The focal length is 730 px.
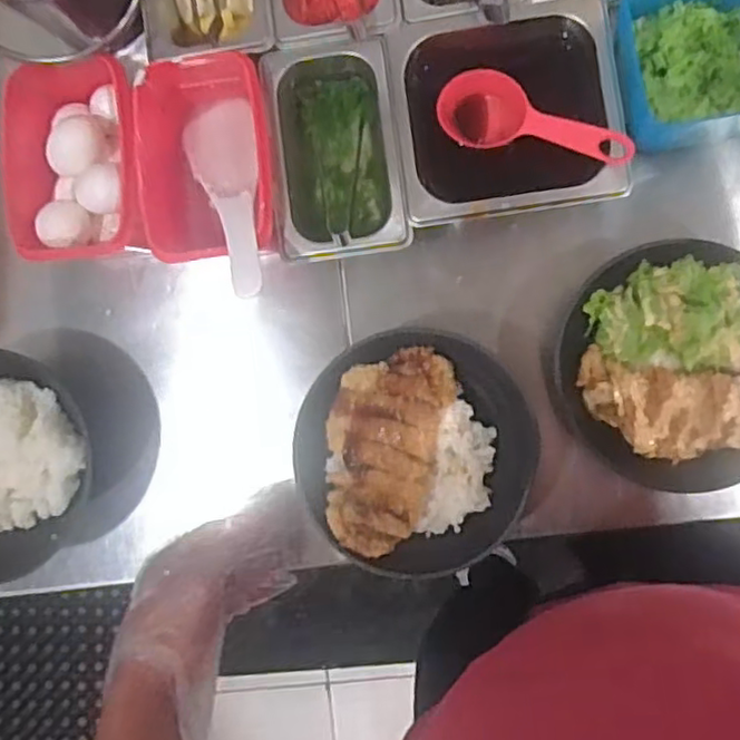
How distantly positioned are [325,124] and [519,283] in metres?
0.216

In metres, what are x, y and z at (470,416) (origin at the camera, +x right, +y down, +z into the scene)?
(0.081, 0.036, 0.576)

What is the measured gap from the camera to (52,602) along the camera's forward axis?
5.143 ft

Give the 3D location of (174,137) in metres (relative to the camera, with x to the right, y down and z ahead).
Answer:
(-0.163, -0.196, 0.611)

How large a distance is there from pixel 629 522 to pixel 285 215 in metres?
0.378

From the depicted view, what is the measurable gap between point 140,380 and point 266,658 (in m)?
0.893

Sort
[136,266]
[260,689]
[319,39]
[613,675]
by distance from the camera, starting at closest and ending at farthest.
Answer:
[613,675], [319,39], [136,266], [260,689]

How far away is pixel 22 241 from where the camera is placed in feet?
1.927

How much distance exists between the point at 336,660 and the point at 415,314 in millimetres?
998

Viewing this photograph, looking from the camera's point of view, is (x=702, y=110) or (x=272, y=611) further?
(x=272, y=611)

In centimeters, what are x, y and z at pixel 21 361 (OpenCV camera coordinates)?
(-28.5, -0.9, 62.3)

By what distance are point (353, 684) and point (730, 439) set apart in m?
1.095

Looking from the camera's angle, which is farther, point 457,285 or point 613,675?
point 457,285

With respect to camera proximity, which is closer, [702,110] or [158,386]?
[702,110]

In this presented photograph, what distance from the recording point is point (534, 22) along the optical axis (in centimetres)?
53.8

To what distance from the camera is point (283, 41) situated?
22.78 inches

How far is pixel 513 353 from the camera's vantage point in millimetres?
628

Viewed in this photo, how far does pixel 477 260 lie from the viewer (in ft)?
2.063

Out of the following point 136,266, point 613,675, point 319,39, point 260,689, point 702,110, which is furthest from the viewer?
point 260,689

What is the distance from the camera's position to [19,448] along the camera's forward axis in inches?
24.72

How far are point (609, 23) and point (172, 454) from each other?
524 mm

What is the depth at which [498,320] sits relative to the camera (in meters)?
0.627

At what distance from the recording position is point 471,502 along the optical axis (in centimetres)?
56.6
